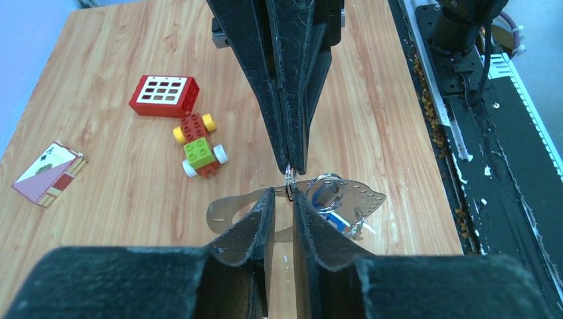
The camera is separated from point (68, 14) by 66.0 centimeters.
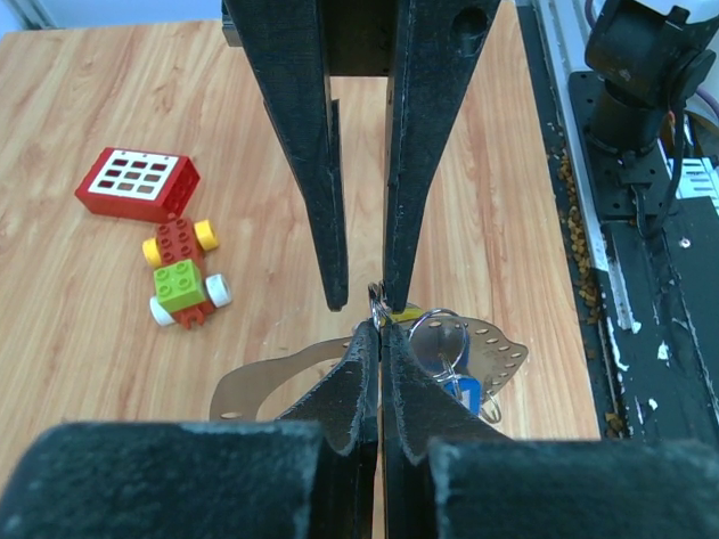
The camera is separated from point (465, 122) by 52.1 centimeters.
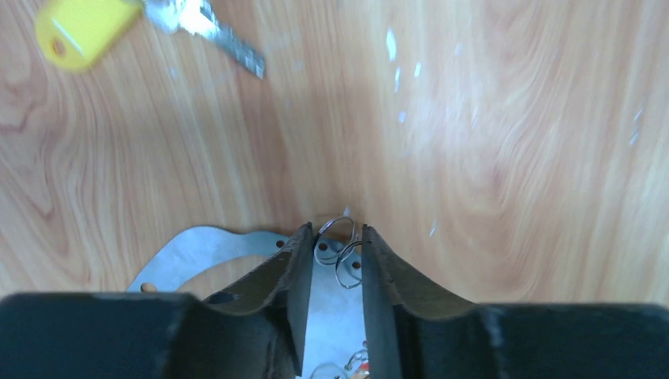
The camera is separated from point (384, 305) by 7.9 centimeters.
